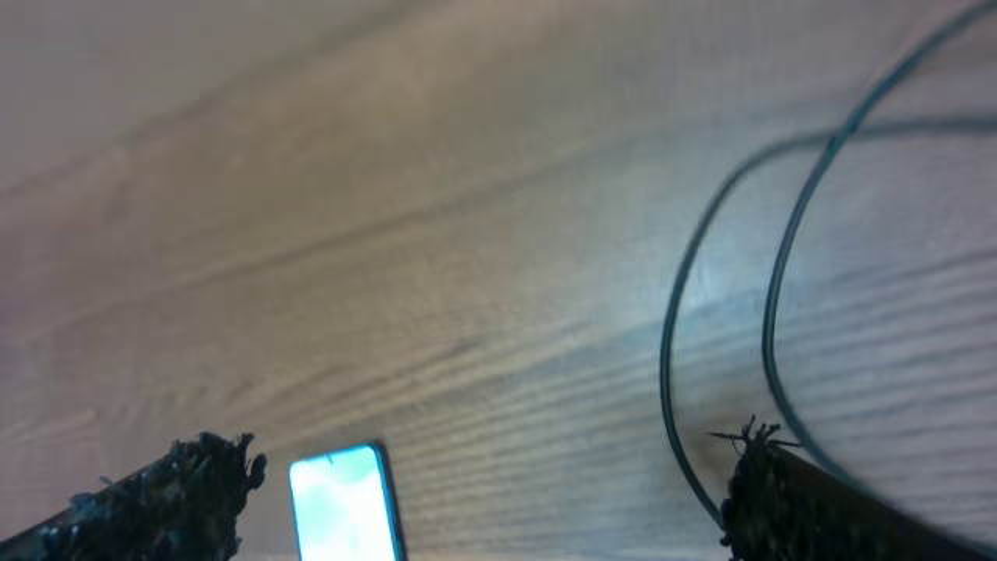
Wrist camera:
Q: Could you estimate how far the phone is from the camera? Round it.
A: About 12in
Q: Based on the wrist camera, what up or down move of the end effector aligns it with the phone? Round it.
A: Down: 8in
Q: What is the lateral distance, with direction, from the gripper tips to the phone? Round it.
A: Left: 4in
